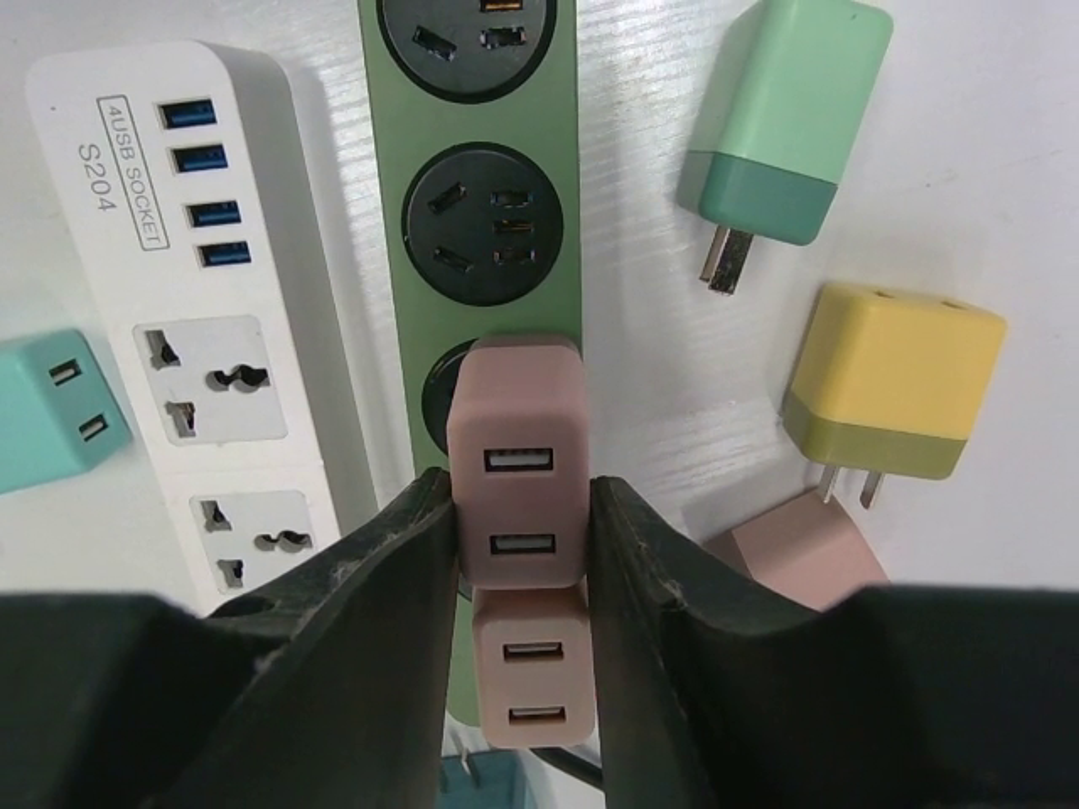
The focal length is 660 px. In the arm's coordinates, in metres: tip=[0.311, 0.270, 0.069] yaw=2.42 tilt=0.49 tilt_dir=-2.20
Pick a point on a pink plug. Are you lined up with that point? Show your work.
Pink plug: at (518, 413)
Going straight down, the gripper lands at: (523, 482)
Error right in the picture ≈ 0.001 m
Error up in the picture ≈ 0.026 m
Picture right, in the arm's axes = (cos(yaw), sin(yaw)) = (cos(2.42), sin(2.42)) = (-0.751, 0.661)
Picture up, in the arm's axes = (-sin(yaw), cos(yaw)) = (-0.661, -0.751)
Move = error right × picture right + error up × picture up = 0.001 × (-0.751, 0.661) + 0.026 × (-0.661, -0.751) = (-0.018, -0.019) m
New position = tip + move = (0.311, 0.270) + (-0.018, -0.019) = (0.293, 0.251) m
Distance to move = √((-0.018)² + (-0.019)²) = 0.026 m
Lined up (within 0.02 m)? 0.026 ≥ 0.02, so no
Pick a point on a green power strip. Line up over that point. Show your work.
Green power strip: at (477, 75)
Going straight down, the gripper lands at: (523, 482)
Error right in the picture ≈ -0.011 m
Error up in the picture ≈ 0.085 m
Picture right, in the arm's axes = (cos(yaw), sin(yaw)) = (cos(2.42), sin(2.42)) = (-0.751, 0.661)
Picture up, in the arm's axes = (-sin(yaw), cos(yaw)) = (-0.661, -0.751)
Move = error right × picture right + error up × picture up = -0.011 × (-0.751, 0.661) + 0.085 × (-0.661, -0.751) = (-0.048, -0.071) m
New position = tip + move = (0.311, 0.270) + (-0.048, -0.071) = (0.263, 0.199) m
Distance to move = √((-0.048)² + (-0.071)²) = 0.086 m
Already lined up (within 0.02 m)? 0.086 ≥ 0.02, so no
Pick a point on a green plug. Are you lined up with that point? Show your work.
Green plug: at (788, 93)
Going straight down, the gripper lands at: (523, 482)
Error right in the picture ≈ 0.050 m
Error up in the picture ≈ 0.080 m
Picture right, in the arm's axes = (cos(yaw), sin(yaw)) = (cos(2.42), sin(2.42)) = (-0.751, 0.661)
Picture up, in the arm's axes = (-sin(yaw), cos(yaw)) = (-0.661, -0.751)
Move = error right × picture right + error up × picture up = 0.050 × (-0.751, 0.661) + 0.080 × (-0.661, -0.751) = (-0.090, -0.027) m
New position = tip + move = (0.311, 0.270) + (-0.090, -0.027) = (0.221, 0.243) m
Distance to move = √((-0.090)² + (-0.027)²) = 0.094 m
Lined up (within 0.02 m)? 0.094 ≥ 0.02, so no
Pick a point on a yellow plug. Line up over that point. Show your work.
Yellow plug: at (885, 395)
Going straight down, the gripper lands at: (523, 482)
Error right in the picture ≈ 0.088 m
Error up in the picture ≈ 0.014 m
Picture right, in the arm's axes = (cos(yaw), sin(yaw)) = (cos(2.42), sin(2.42)) = (-0.751, 0.661)
Picture up, in the arm's axes = (-sin(yaw), cos(yaw)) = (-0.661, -0.751)
Move = error right × picture right + error up × picture up = 0.088 × (-0.751, 0.661) + 0.014 × (-0.661, -0.751) = (-0.075, 0.048) m
New position = tip + move = (0.311, 0.270) + (-0.075, 0.048) = (0.236, 0.318) m
Distance to move = √((-0.075)² + 0.048²) = 0.089 m
Already lined up (within 0.02 m)? 0.089 ≥ 0.02, so no
